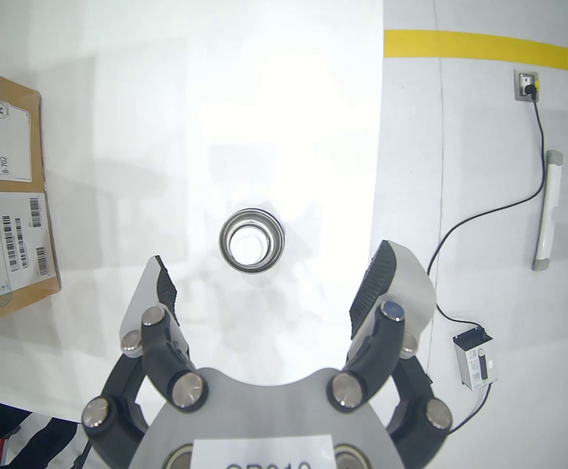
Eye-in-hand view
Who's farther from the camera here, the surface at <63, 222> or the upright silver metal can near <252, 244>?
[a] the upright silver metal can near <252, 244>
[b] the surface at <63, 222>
[b] the surface at <63, 222>
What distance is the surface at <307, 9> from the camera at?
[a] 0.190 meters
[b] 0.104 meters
[a] 0.190 meters
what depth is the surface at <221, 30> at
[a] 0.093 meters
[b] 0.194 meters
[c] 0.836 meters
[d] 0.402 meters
[b] 0.194 meters
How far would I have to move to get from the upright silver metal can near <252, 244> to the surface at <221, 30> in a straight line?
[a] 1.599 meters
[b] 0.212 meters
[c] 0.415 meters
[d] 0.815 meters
[b] 0.212 meters
